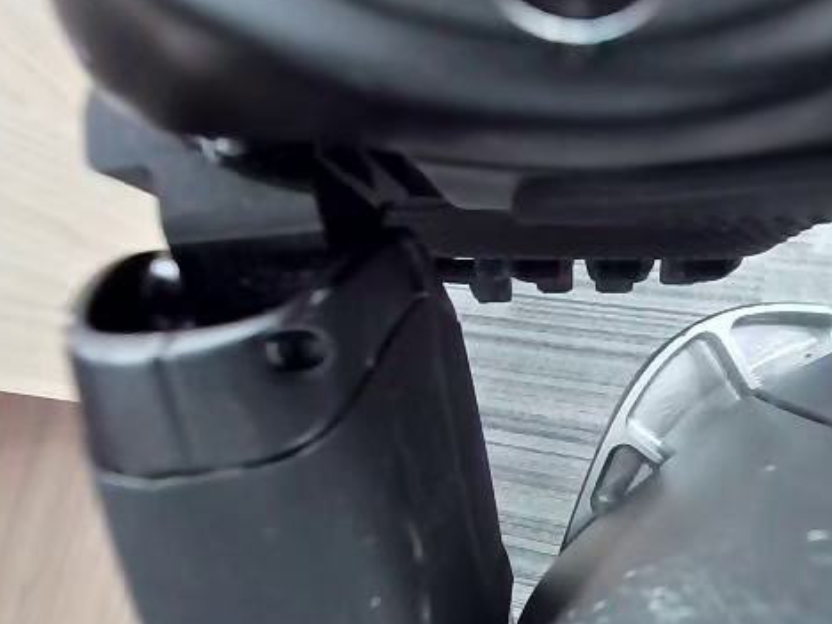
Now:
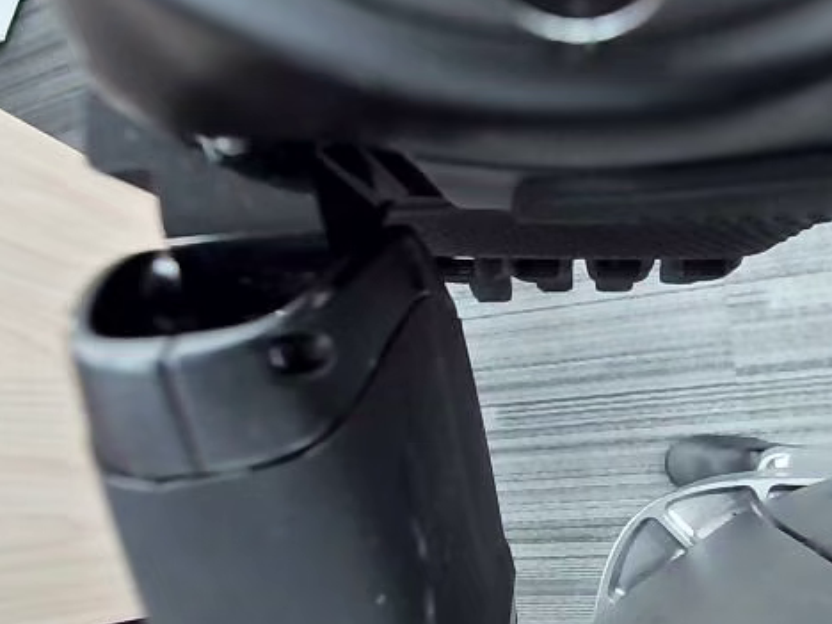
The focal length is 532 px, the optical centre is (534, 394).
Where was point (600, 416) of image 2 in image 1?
[608, 327]
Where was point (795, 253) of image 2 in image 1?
out of view
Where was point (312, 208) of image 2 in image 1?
on the gripper
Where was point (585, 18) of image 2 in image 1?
moved
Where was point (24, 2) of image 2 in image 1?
out of view
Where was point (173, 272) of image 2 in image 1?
on the gripper
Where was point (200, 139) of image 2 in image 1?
on the gripper
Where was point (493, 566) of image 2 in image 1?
on the gripper
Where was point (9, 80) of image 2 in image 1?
out of view
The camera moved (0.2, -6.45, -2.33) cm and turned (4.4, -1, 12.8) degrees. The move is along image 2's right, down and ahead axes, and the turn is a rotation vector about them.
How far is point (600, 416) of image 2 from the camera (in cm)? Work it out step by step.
Same point in image 1: (608, 327)
Lens distortion: small
Corrected for the turn = (608, 327) rotated by (-4.4, 1, -12.8) degrees = (605, 352)
Parallax in y = 352 - 416 = -64 px
Pixels from centre = 352 - 394 = -42 px
Depth = (focal length * move down - pixels from centre * move ahead) / parallax = (532 * (-6.45) - (-42) * (-2.33)) / (-64) = (-3431.4 - 97.86) / (-64) = -3529.26 / (-64) = 55.1 cm
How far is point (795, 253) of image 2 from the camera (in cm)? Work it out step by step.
Same point in image 1: out of view, so can't triangulate
Depth by eye: about 52.4 cm
